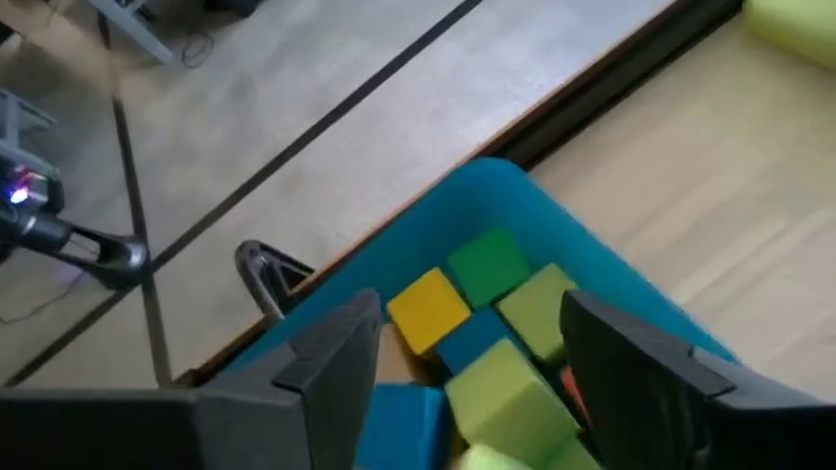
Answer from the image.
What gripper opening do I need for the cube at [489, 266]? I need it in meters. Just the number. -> 0.030
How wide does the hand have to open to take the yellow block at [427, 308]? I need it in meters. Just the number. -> 0.030
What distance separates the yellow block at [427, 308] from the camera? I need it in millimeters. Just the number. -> 189
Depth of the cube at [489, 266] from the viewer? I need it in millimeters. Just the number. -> 188
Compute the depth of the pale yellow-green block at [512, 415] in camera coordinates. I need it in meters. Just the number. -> 0.138
